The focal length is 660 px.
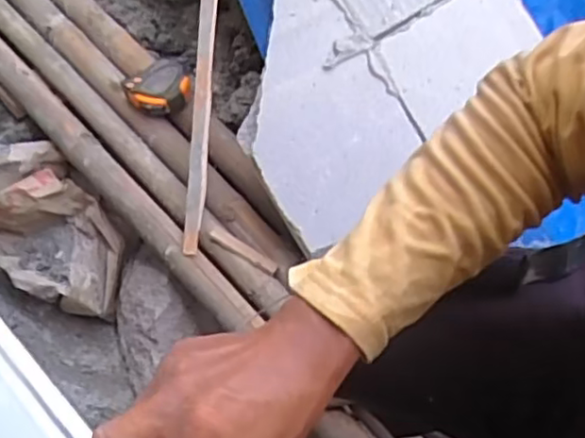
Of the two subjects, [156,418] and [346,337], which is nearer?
[156,418]

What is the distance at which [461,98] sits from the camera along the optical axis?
0.839 meters

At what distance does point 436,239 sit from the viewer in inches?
14.16

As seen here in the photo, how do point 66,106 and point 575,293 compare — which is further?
point 66,106

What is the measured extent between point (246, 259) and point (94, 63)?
419mm

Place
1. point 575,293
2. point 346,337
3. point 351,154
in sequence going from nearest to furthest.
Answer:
point 346,337 < point 575,293 < point 351,154

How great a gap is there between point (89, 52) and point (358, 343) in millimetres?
850

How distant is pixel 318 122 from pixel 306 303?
0.484 metres

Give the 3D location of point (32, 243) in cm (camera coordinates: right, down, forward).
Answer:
(-40.4, 3.8, 100.5)

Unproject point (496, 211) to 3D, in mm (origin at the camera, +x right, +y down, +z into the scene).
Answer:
(111, -4, 365)

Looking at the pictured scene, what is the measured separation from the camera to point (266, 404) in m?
0.312

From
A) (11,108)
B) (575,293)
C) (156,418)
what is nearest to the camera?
(156,418)

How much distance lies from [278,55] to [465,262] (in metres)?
0.497

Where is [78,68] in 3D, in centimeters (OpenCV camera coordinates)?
(-33.9, -23.9, 102.1)

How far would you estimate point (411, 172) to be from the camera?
14.93 inches

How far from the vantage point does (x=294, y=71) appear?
31.62 inches

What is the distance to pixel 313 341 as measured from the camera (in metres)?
0.338

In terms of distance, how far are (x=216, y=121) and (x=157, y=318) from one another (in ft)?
1.004

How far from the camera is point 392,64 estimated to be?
32.14 inches

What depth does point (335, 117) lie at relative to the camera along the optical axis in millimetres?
809

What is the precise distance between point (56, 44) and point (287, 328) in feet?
2.812

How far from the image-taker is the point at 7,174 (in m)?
0.962

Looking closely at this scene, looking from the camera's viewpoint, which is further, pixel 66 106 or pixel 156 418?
pixel 66 106
